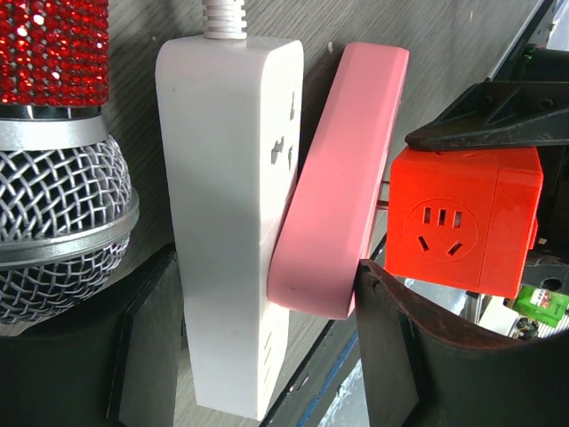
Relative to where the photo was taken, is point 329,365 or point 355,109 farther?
point 329,365

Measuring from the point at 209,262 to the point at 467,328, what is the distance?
8.1cm

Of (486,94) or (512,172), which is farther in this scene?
(486,94)

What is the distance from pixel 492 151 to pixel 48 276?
0.177m

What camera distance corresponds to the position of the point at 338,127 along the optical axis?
0.520ft

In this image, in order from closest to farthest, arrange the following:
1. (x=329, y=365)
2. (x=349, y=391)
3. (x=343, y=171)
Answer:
1. (x=343, y=171)
2. (x=329, y=365)
3. (x=349, y=391)

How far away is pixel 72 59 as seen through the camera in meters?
0.075

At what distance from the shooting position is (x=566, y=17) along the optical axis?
0.573 meters

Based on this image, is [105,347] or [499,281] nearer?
[105,347]

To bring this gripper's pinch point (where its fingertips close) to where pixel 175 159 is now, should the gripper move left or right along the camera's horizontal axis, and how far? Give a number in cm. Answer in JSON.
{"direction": "left", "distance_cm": 2.8}

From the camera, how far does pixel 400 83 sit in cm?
17.3

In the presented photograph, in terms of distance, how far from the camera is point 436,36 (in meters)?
0.273

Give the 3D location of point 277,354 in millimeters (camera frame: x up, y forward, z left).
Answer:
(-65, 178, 3)

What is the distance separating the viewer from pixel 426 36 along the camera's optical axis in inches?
10.26

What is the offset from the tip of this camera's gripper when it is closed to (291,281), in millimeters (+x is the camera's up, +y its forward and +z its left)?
(-5, -15, -6)

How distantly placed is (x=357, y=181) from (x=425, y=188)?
1.44 inches

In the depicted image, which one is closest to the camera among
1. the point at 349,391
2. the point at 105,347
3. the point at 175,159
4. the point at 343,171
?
the point at 105,347

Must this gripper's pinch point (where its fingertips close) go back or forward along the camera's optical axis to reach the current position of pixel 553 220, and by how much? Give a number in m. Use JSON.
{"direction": "forward", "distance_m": 0.067}

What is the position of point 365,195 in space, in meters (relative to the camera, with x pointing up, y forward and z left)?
(0.007, 0.144, -0.030)

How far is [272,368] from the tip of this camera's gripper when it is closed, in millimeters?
56

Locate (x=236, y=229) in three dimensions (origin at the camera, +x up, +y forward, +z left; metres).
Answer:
(-0.005, 0.120, 0.015)

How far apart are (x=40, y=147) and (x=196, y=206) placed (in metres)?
0.050

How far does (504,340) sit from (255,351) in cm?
10.0

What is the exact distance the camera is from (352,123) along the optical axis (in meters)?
0.159

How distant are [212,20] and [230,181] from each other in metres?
0.046

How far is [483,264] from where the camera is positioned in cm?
16.5

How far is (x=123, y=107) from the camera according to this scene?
12.3 cm
